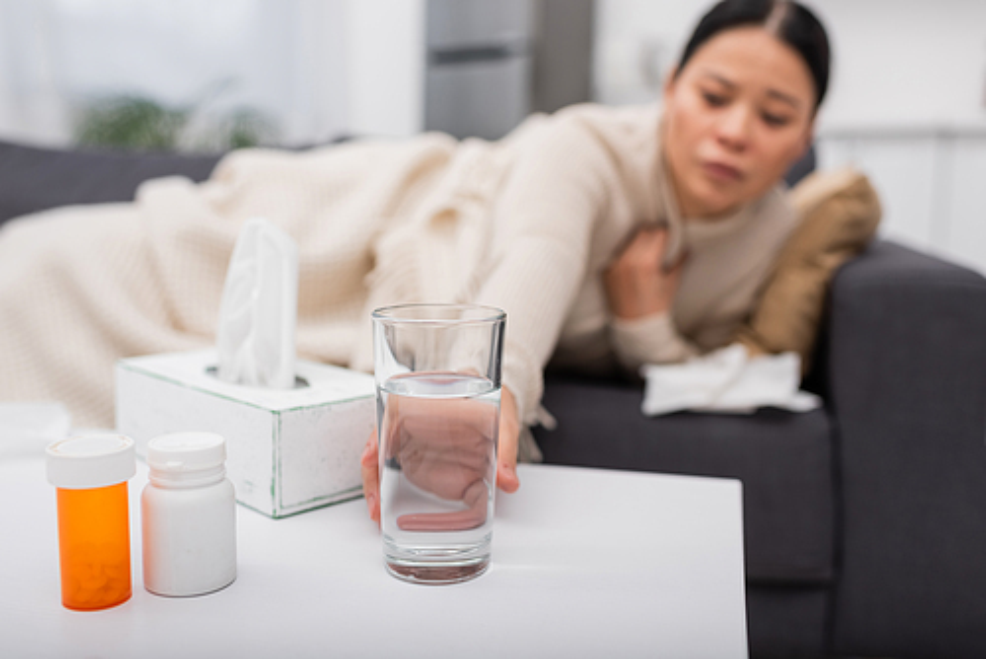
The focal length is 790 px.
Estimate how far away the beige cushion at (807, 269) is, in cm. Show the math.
Endpoints: (849, 168), (778, 352)
Actual span ≈ 29.8 cm
Span in pixels = sqrt((849 - 778)^2 + (352 - 168)^2) = 197 px
Depth = focal length * actual span / span in pixels = 790 * 29.8 / 197 = 119.5 cm
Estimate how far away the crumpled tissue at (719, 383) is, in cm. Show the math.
Endpoints: (641, 405), (820, 400)
Actual span ≈ 23.8 cm
Span in pixels = sqrt((820 - 641)^2 + (405 - 400)^2) = 179 px
Depth = focal length * actual span / span in pixels = 790 * 23.8 / 179 = 105.0 cm
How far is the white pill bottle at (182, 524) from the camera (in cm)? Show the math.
Endpoints: (186, 431), (190, 597)
Actual span ≈ 8.8 cm
Span in pixels = sqrt((190 - 186)^2 + (597 - 431)^2) = 166 px
Depth = focal length * actual span / span in pixels = 790 * 8.8 / 166 = 41.9 cm
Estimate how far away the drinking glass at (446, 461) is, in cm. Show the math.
Endpoints: (437, 305), (437, 583)
Actual span ≈ 15.8 cm
Span in pixels = 583 - 305 = 278 px
Depth = focal length * actual span / span in pixels = 790 * 15.8 / 278 = 44.9 cm
